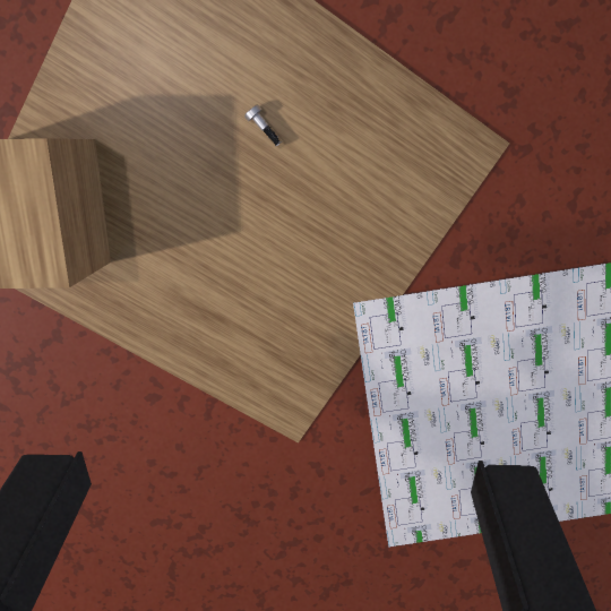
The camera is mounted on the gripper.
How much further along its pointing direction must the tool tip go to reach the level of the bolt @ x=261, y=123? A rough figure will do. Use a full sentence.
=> In the pointing direction, the distance still to close between the jaws and the bolt @ x=261, y=123 is 245 mm.
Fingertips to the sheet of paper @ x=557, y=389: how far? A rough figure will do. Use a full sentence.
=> The sheet of paper @ x=557, y=389 sits 321 mm from the gripper's fingertips.
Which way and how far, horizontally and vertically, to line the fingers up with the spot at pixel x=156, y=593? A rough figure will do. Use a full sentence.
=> For the TCP to aim directly at the spot at pixel x=156, y=593, the required in-plane correction is 132 mm left and 330 mm down.
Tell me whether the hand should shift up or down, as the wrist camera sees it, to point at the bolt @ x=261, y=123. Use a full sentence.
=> In the wrist camera image, pointing straight at the bolt @ x=261, y=123 requires the gripper to move up.
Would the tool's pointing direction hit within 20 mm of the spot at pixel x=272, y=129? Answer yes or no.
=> no
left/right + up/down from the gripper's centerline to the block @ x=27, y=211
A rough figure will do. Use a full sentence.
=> For the TCP to aim directly at the block @ x=27, y=211, the required in-plane correction is 149 mm left and 1 mm up.
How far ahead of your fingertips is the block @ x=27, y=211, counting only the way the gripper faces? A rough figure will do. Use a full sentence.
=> Looking down the gripper's axis, the fingertips are behind the block @ x=27, y=211 by 175 mm.
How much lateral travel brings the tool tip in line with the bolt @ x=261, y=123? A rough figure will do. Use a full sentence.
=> The sideways correction needed to align the end effector with the bolt @ x=261, y=123 is 30 mm left.
